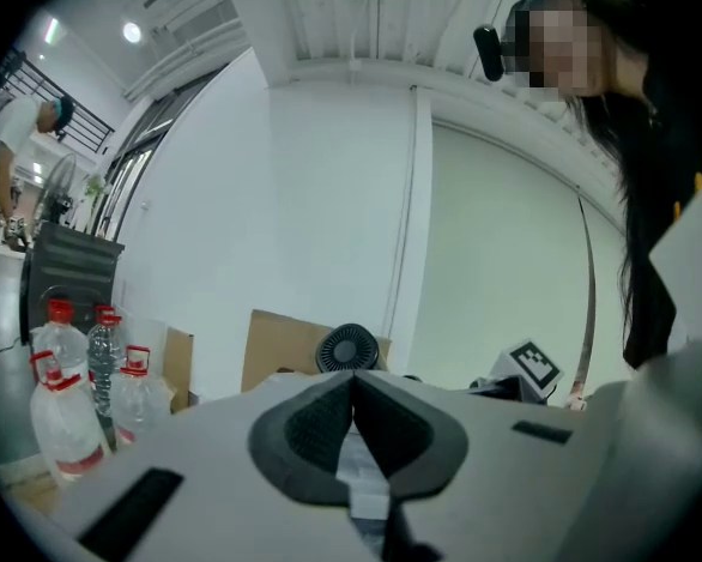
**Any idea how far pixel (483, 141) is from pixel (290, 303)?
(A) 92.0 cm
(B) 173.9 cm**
B

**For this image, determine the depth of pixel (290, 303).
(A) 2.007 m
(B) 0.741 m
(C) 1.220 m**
B

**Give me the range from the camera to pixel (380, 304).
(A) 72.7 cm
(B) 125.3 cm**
A

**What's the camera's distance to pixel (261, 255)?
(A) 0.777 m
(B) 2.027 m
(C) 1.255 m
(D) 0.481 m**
A

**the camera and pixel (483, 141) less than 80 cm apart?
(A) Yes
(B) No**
B

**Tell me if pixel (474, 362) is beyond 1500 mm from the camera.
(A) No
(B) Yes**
A

